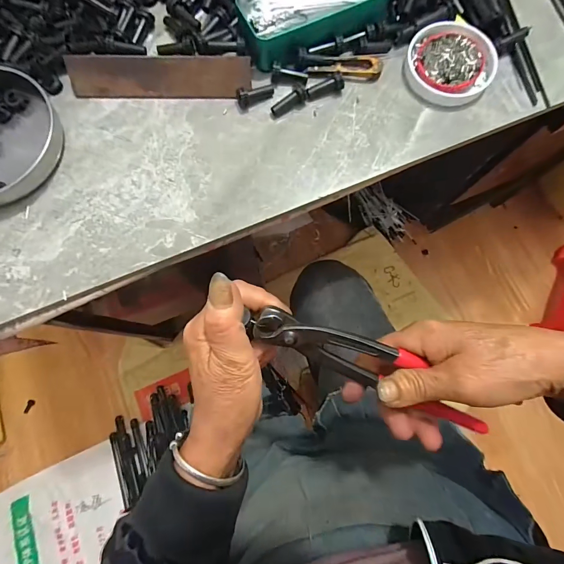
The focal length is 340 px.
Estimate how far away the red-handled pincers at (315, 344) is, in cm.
24.9
